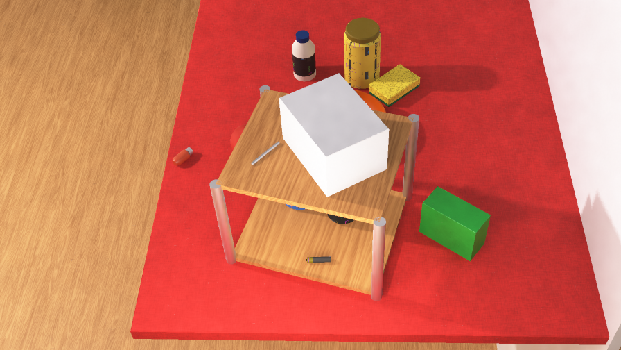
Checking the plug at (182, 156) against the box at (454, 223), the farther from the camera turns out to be the plug.
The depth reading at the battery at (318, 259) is 1.4 meters.
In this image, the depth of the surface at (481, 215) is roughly 1.4 meters.
